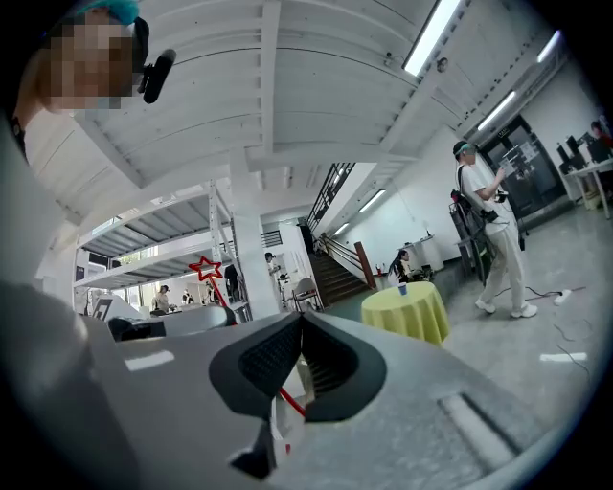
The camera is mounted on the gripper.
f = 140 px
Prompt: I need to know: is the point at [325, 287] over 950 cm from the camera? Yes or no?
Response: No.

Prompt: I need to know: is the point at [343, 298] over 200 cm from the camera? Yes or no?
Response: Yes.

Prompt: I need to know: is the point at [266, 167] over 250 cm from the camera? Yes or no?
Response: No.

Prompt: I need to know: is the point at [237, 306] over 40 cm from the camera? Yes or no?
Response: Yes.

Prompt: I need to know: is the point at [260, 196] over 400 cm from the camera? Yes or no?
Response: Yes.

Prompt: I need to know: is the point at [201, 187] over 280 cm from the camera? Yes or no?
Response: Yes.

